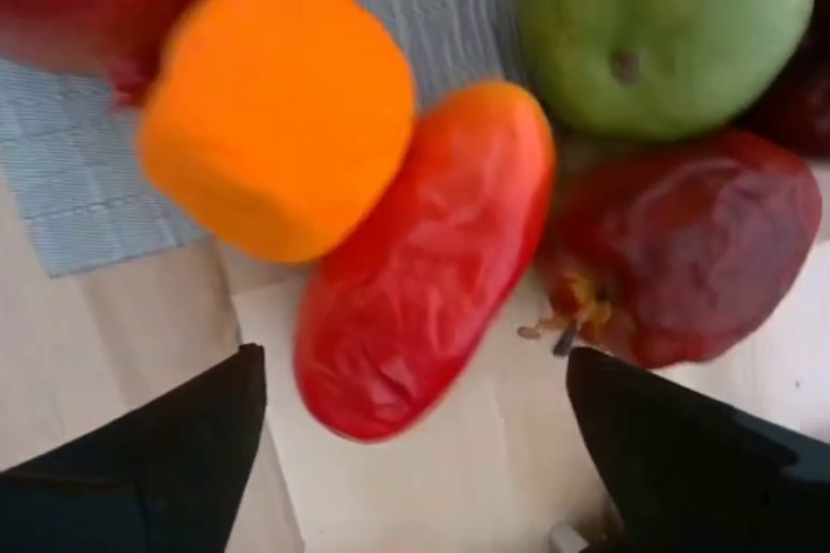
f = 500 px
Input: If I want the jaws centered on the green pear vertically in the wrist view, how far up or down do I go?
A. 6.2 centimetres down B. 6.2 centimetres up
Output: B
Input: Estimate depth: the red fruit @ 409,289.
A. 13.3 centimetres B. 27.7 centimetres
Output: A
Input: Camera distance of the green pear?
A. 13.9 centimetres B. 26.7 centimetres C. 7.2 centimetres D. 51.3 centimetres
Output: A
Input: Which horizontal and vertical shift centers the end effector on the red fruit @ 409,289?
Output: 0.2 centimetres to the left and 0.6 centimetres up.
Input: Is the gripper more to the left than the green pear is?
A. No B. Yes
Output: B
